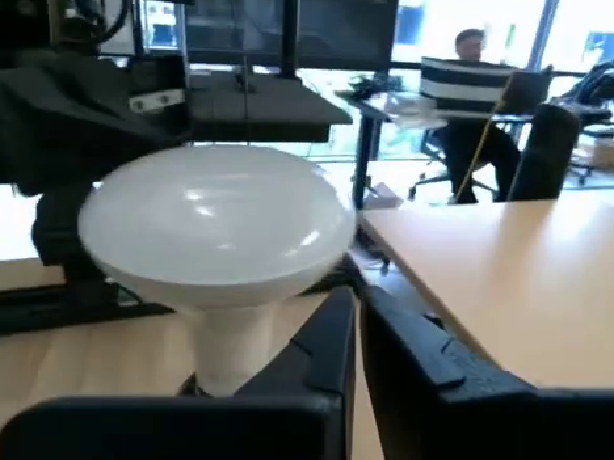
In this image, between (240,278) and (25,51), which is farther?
(25,51)

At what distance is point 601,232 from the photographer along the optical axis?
0.957 m

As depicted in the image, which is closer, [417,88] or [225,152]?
[225,152]

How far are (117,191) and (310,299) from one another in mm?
518

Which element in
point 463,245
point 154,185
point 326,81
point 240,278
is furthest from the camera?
point 326,81

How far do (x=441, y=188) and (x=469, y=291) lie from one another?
238.0 cm

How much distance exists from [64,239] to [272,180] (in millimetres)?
429

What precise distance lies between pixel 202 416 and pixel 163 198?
102mm

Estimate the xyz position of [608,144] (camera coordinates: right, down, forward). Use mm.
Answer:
(2647, -750, 3639)

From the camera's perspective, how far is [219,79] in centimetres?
108.0

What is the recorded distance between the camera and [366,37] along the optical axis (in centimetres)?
317.0

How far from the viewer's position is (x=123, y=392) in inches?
18.15

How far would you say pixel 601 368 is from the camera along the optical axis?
55.1 centimetres

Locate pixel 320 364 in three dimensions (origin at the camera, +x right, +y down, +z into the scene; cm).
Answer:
(0.2, 2.1, 6.5)

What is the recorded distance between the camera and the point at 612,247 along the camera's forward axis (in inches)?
34.95

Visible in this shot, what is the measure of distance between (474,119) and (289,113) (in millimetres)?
1545

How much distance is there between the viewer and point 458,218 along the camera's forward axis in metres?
0.982

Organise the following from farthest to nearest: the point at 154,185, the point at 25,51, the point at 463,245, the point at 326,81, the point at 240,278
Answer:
the point at 326,81
the point at 463,245
the point at 25,51
the point at 154,185
the point at 240,278

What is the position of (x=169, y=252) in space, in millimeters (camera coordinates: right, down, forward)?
(-36, 6, 114)

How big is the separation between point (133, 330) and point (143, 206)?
477 mm

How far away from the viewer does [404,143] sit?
3258mm

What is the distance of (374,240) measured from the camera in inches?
34.84

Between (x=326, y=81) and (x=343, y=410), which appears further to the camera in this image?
(x=326, y=81)
